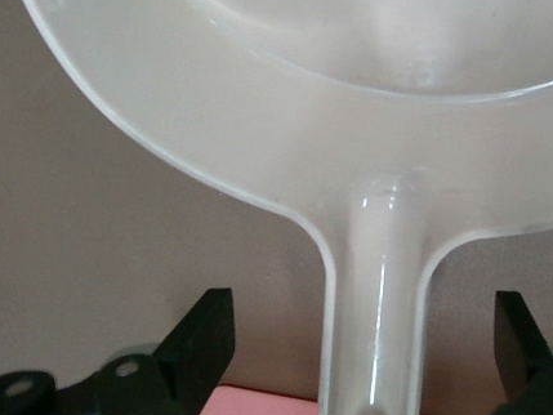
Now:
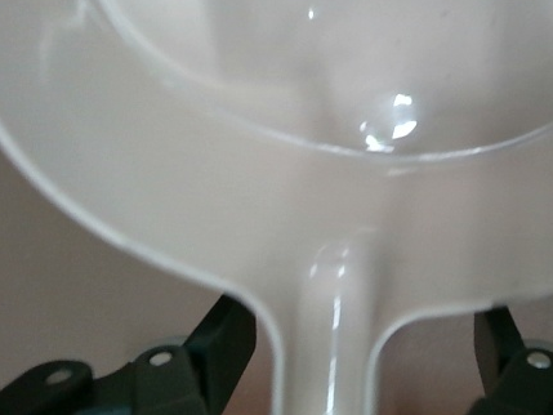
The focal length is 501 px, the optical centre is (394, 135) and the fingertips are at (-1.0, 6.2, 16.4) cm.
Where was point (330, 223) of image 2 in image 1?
[377, 157]
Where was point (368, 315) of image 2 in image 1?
[417, 241]
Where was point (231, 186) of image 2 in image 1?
[279, 120]
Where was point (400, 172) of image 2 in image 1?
[442, 111]
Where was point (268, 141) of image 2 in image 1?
[312, 81]
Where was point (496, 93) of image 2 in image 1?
[542, 32]
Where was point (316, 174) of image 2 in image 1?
[361, 113]
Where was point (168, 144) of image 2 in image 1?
[217, 79]
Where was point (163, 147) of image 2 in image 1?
[212, 81]
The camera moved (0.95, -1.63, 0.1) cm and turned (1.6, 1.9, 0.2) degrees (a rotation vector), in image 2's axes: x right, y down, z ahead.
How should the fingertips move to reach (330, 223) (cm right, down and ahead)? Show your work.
Same point in image 1: (377, 157)
Lens distortion: small
Without the rotation = (377, 157) rotated by (-1.6, -1.9, -0.2) degrees = (360, 171)
Shift in y = 171 - 223 = -52 px
Pixels from centre = 171 - 135 = 36 px
Depth = (focal length * move down - pixels from centre * move ahead) / shift = (501 * (-1.63) - 36 * 0.1) / (-52) = (-816.63 - 3.6) / (-52) = -820.23 / (-52) = 15.8 cm
Right of the camera = (x - centre x) * depth / focal length = (330 - 394) * 15.8 / 501 = -2.0 cm
Down from the camera = (y - centre y) * depth / focal length = (223 - 135) * 15.8 / 501 = 2.8 cm
Offset = (right, down, depth) - fingertips = (-2.0, 2.8, 15.8) - (-1.0, 6.2, 16.4) = (-1.0, -3.4, -0.6) cm
Would closing now pinch that exact spot? no
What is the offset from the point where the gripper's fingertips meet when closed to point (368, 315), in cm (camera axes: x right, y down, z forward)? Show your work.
Same point in image 1: (417, 241)
Lens distortion: small
Without the rotation = (417, 241) rotated by (-1.6, -1.9, -0.2) degrees = (401, 256)
Shift in y = 256 - 315 = -59 px
Pixels from centre = 256 - 135 = 121 px
Depth = (focal length * move down - pixels from centre * move ahead) / shift = (501 * (-1.63) - 121 * 0.1) / (-59) = (-816.63 - 12.1) / (-59) = -828.73 / (-59) = 14.0 cm
Right of the camera = (x - centre x) * depth / focal length = (368 - 394) * 14.0 / 501 = -0.7 cm
Down from the camera = (y - centre y) * depth / focal length = (315 - 135) * 14.0 / 501 = 5.0 cm
Offset = (right, down, depth) - fingertips = (-0.7, 5.0, 14.0) - (-1.0, 6.2, 16.4) = (0.3, -1.2, -2.4) cm
Would closing now pinch that exact spot? maybe
